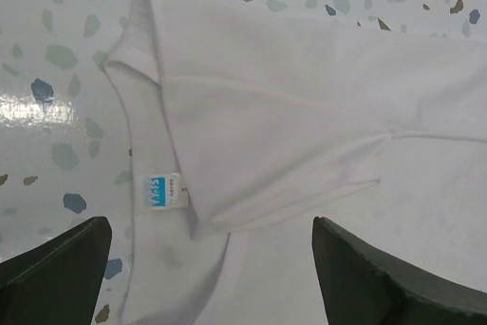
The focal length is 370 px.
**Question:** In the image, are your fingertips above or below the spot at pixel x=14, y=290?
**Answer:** above

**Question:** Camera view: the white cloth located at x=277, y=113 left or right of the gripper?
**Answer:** right

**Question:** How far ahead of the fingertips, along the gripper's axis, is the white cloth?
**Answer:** 0.14 metres

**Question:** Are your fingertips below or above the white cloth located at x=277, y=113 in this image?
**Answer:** below

